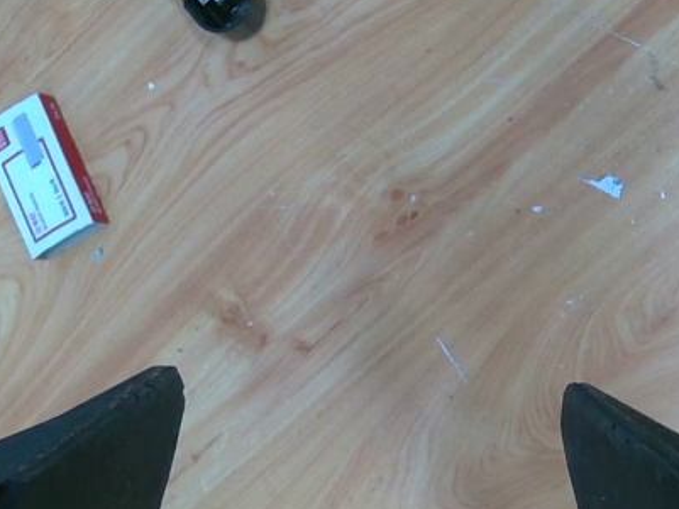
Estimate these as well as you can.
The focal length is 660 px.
Estimate the camera's range to pixel (429, 48). In centimeters, please. Return JSON. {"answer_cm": 28.0}
Which of pixel (314, 452) and pixel (630, 506) is at the greater distance from the camera? Return JSON. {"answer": "pixel (314, 452)"}
Is the camera more than 10 cm away from pixel (532, 377)? Return JSON. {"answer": true}
pixel (82, 78) further than 20 cm from cam
Return JSON. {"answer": true}
From this vantage point, how far off is pixel (398, 159) in centimeters? Return JSON. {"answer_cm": 28.3}
So is pixel (596, 357) further from the camera than 53 cm, would you say? Return JSON. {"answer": false}
Compute the norm of the vector from pixel (82, 78) to pixel (596, 357). In centimeters, please. Return JSON. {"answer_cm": 26.6}
